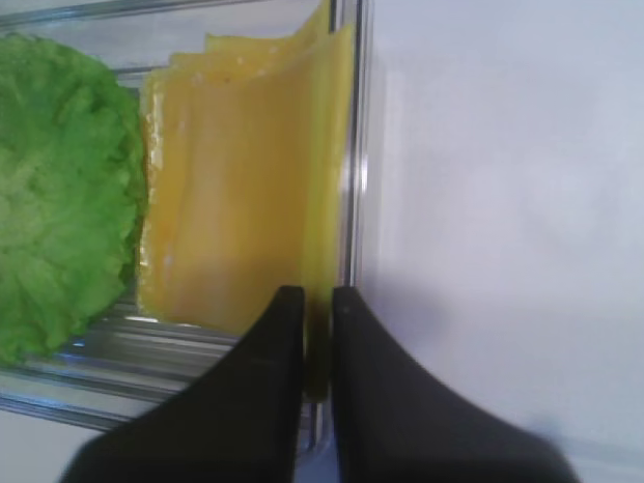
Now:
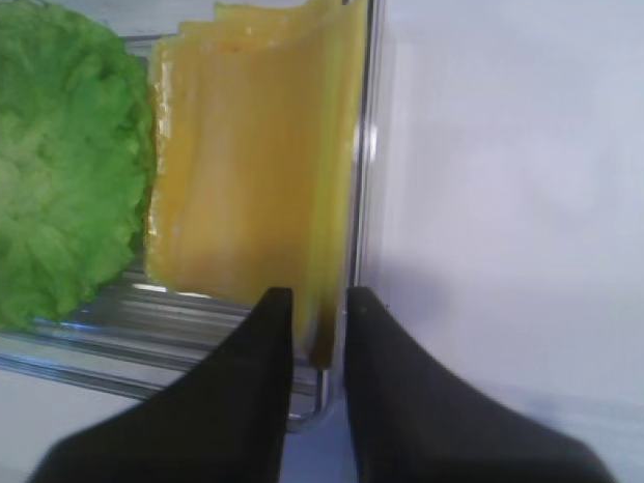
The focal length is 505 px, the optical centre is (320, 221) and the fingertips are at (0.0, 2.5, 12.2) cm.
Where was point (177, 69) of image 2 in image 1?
[169, 101]
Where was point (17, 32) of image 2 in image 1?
[9, 67]
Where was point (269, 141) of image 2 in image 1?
[260, 172]
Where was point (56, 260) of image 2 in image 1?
[46, 293]
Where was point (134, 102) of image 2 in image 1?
[125, 133]
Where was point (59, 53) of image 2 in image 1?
[51, 87]
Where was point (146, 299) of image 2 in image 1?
[138, 330]
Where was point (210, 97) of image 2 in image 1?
[201, 128]
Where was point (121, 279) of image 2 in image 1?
[112, 311]
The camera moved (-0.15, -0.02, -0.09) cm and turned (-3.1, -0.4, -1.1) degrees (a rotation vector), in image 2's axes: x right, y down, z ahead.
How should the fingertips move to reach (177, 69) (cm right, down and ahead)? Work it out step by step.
Match in image 1: (169, 101)
Lens distortion: small
Corrected for the turn = (169, 101) rotated by (3.1, 0.4, 1.1) degrees = (173, 69)
Shift in x = 173 − 177 = -4 px, too small to triangulate
Depth ≈ 18.0 cm
Right of the camera = (x − centre x) × depth ÷ focal length = (177 − 320) × 18.0 ÷ 505 = -5.1 cm
Down from the camera = (y − centre y) × depth ÷ focal length = (69 − 221) × 18.0 ÷ 505 = -5.4 cm
Offset = (right, down, depth) − fingertips = (-5.1, -5.4, 18.0) − (0.0, 2.5, 12.2) = (-5.1, -7.9, 5.8) cm
Would closing now pinch that exact spot? no
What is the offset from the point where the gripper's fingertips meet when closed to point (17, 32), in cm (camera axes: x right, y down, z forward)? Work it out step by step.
Match in image 1: (9, 67)
Lens distortion: small
Corrected for the turn = (9, 67) rotated by (3.1, 0.4, 1.1) degrees = (11, 31)
Shift in x = 11 − 17 = -6 px, too small to triangulate
Depth ≈ 19.4 cm
Right of the camera ≈ -11.5 cm
Down from the camera ≈ -7.2 cm
Offset = (right, down, depth) − fingertips = (-11.5, -7.2, 19.4) − (0.0, 2.5, 12.2) = (-11.5, -9.7, 7.2) cm
Would closing now pinch that exact spot? no
